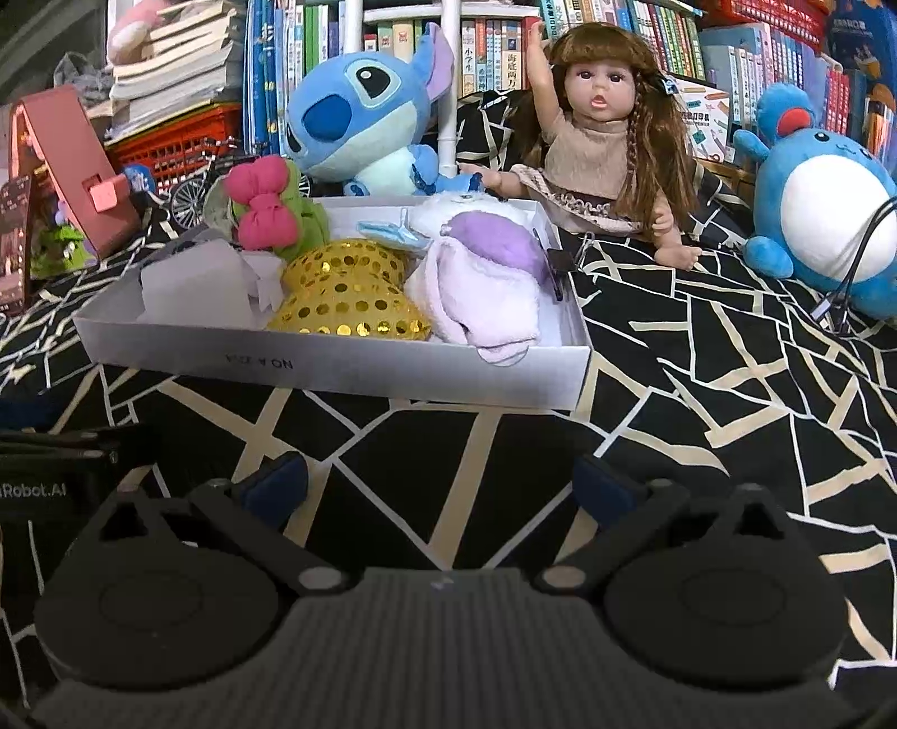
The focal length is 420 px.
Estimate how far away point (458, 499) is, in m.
0.147
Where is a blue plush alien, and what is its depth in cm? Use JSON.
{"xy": [359, 115], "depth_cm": 31.1}
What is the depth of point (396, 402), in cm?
18.5
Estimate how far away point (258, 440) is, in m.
0.169
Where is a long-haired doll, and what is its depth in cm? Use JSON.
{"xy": [615, 168], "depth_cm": 34.7}
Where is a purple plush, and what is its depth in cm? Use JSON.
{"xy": [496, 239], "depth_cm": 22.1}
